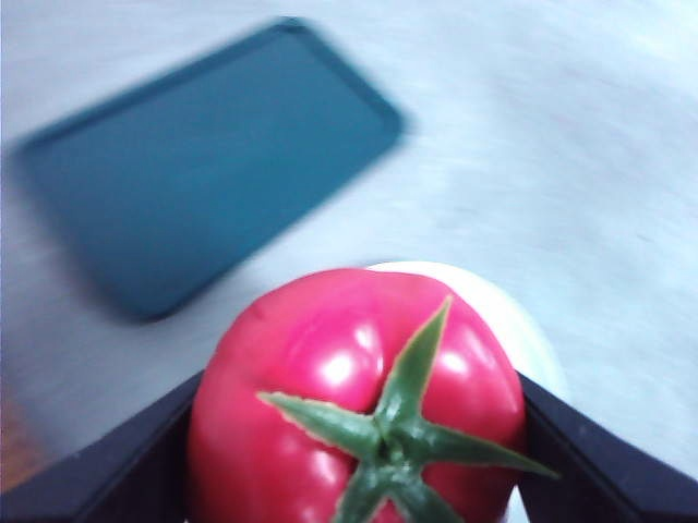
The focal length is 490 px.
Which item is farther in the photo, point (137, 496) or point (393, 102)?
point (393, 102)

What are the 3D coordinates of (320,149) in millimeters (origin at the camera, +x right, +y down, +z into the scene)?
(-30, -90, 394)

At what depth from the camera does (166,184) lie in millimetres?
350

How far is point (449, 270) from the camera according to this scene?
0.356 meters

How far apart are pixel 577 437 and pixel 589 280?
352 millimetres

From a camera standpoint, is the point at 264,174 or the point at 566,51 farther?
the point at 566,51

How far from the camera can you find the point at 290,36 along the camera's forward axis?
44.3 cm

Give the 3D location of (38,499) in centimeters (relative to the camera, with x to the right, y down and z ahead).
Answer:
(-4.6, 3.4, 7.1)

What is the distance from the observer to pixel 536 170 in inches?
17.50

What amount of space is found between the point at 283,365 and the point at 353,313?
0.061 ft

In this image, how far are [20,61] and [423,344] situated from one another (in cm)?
41.5

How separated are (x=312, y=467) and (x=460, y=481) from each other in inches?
1.25

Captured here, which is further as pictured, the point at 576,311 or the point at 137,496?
the point at 576,311

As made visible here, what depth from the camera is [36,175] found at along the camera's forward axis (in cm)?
33.1

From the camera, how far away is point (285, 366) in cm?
9.8

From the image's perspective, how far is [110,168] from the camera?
346mm

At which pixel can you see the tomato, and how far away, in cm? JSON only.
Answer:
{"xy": [360, 393], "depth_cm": 9.8}

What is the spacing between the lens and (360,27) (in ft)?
1.553
